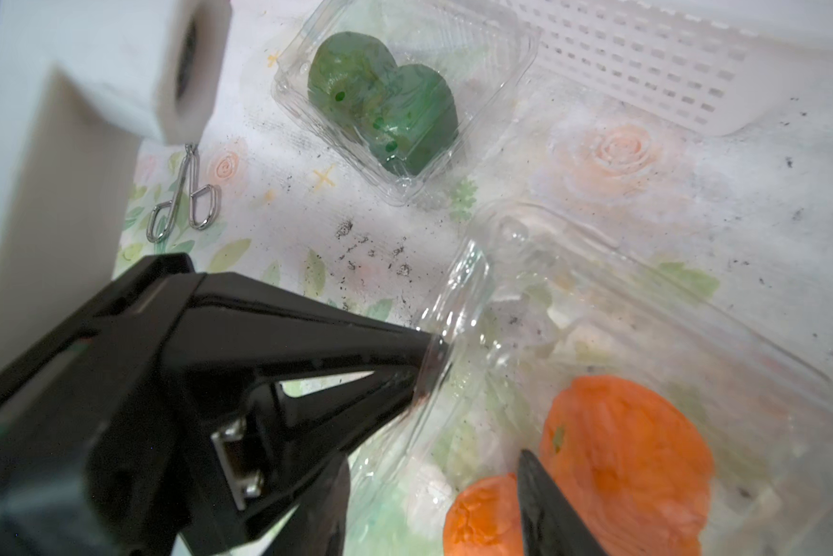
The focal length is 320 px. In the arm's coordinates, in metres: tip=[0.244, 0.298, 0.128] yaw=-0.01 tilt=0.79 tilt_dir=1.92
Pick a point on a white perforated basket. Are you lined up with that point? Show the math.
White perforated basket: pixel (649, 47)
Spot straight below the gripper: (495, 418)
Offset right in the picture ≈ 0.096 m
Offset up in the picture ≈ 0.176 m
Picture right, in the arm's axes = (cos(yaw), sin(yaw)) = (cos(-0.01), sin(-0.01)) = (1.000, -0.010)
Picture up, in the arm's axes = (-sin(yaw), cos(yaw)) = (0.010, 1.000)
Move = offset right × picture right + offset up × picture up = 0.096 × (1.000, -0.010) + 0.176 × (0.010, 1.000) = (0.098, 0.175) m
Target = tip + move = (0.244, 0.298) + (0.098, 0.175) = (0.342, 0.473) m
Length of the move = √(0.098² + 0.175²) = 0.201 m
Lined up (within 0.02 m)? 0.201 ≥ 0.02, so no
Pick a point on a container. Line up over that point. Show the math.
Container: pixel (421, 32)
Spot straight below the gripper: (495, 418)
Offset right in the picture ≈ -0.053 m
Offset up in the picture ≈ 0.310 m
Picture right, in the arm's axes = (cos(yaw), sin(yaw)) = (cos(-0.01), sin(-0.01)) = (1.000, -0.010)
Picture up, in the arm's axes = (-sin(yaw), cos(yaw)) = (0.010, 1.000)
Move = offset right × picture right + offset up × picture up = -0.053 × (1.000, -0.010) + 0.310 × (0.010, 1.000) = (-0.050, 0.311) m
Target = tip + move = (0.244, 0.298) + (-0.050, 0.311) = (0.194, 0.609) m
Length of the move = √((-0.050)² + 0.311²) = 0.315 m
Lined up to begin with (within 0.02 m)? 0.315 ≥ 0.02, so no
